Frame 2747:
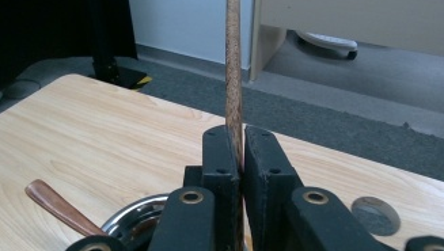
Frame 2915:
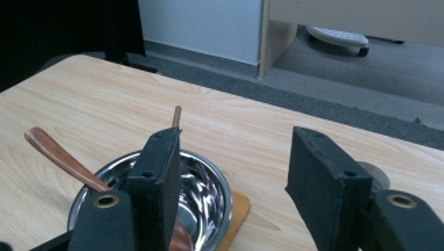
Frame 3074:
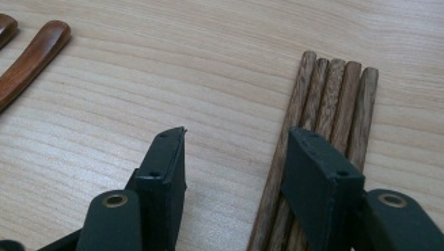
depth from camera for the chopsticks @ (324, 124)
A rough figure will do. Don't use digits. Thirteen centimetres.
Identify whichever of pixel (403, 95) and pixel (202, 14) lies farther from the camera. Pixel (202, 14).
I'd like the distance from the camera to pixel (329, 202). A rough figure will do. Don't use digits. Seven centimetres.
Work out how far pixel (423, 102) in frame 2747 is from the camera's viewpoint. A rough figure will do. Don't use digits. One hundred forty-nine centimetres.
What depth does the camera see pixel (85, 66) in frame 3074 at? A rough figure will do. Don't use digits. Fifteen centimetres.
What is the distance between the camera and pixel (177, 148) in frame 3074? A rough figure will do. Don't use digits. Eight centimetres.
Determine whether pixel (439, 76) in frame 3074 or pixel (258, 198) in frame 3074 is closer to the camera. Pixel (258, 198) in frame 3074.
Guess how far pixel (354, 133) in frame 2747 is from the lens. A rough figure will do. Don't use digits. One hundred thirty-two centimetres.
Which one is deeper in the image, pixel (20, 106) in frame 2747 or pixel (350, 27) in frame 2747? Pixel (350, 27) in frame 2747.
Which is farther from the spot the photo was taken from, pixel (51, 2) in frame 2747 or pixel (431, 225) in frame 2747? Pixel (51, 2) in frame 2747.
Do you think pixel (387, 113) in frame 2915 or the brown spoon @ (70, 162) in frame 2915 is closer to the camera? The brown spoon @ (70, 162) in frame 2915.
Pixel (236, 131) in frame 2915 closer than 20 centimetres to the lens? No.
